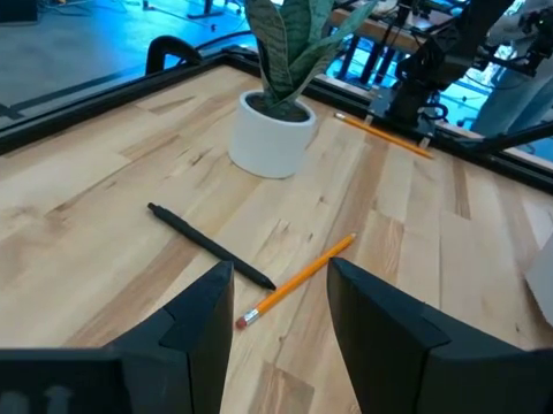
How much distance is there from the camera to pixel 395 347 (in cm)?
6.9

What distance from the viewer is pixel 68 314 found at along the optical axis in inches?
9.81

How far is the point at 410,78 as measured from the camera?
27.16 inches

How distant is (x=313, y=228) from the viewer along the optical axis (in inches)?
16.25

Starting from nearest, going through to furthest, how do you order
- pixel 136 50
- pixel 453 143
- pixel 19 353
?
pixel 19 353 < pixel 453 143 < pixel 136 50

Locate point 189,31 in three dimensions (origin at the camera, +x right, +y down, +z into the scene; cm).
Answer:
(-95.7, -192.2, 402.4)

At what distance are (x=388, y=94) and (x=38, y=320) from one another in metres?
0.76

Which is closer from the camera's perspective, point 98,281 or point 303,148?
point 98,281

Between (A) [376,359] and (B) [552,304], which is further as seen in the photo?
(B) [552,304]

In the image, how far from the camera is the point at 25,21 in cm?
298.0

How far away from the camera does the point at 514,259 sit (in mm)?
483

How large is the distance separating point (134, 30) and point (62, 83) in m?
1.51

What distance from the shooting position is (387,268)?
0.40m

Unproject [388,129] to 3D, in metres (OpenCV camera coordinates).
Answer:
(0.208, -0.145, 0.721)

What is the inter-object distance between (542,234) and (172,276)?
1.741 feet

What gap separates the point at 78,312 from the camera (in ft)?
0.83

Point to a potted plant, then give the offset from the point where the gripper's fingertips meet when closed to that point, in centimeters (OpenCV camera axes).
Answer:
(273, 131), offset (-0.5, -10.6, 31.7)

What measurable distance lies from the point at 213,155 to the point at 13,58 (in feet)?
9.17
